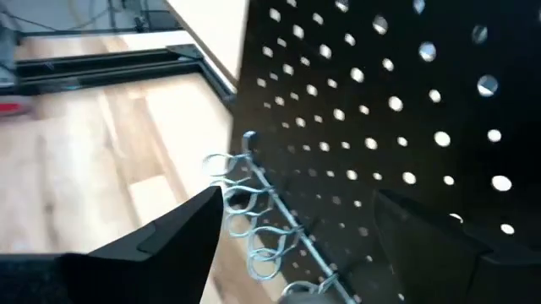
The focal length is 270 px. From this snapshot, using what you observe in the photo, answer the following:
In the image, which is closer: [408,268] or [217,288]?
[408,268]

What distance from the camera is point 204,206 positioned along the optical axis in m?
0.084

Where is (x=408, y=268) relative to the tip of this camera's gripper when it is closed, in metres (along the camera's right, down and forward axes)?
(0.030, 0.017, -0.027)

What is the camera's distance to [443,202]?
118 mm

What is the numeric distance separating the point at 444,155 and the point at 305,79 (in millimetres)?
90

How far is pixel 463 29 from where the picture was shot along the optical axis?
9.6 cm

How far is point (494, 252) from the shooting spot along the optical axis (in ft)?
0.192

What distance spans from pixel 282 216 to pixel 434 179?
5.45 inches

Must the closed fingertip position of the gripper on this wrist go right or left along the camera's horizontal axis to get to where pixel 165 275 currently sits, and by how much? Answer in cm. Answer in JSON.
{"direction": "left", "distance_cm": 3.5}

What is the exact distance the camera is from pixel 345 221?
17.4 cm

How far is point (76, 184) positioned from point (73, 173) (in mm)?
19

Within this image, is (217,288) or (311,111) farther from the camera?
(217,288)

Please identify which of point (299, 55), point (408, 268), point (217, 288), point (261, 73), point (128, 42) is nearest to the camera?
point (408, 268)

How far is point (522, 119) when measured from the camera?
8.9cm

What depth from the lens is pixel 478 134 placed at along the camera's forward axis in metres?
0.100

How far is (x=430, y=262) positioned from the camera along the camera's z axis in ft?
0.237

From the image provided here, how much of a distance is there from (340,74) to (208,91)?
0.411 metres

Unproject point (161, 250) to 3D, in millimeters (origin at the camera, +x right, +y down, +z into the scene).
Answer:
(-25, 21, 60)

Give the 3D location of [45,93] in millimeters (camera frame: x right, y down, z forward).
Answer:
(-365, -95, 427)

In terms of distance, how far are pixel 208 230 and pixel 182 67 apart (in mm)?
508

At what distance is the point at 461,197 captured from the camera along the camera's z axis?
111 mm

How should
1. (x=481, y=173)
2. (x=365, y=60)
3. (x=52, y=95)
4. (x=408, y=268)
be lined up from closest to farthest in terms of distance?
(x=408, y=268) → (x=481, y=173) → (x=365, y=60) → (x=52, y=95)

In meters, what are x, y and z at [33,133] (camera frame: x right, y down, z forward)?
(-0.332, -0.026, 0.369)

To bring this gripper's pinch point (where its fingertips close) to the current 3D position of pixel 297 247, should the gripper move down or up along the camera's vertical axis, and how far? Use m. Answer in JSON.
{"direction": "down", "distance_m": 0.061}

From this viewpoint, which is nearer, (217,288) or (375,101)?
(375,101)

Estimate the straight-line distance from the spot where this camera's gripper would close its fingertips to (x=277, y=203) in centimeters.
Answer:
12.9

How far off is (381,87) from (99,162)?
1.202ft
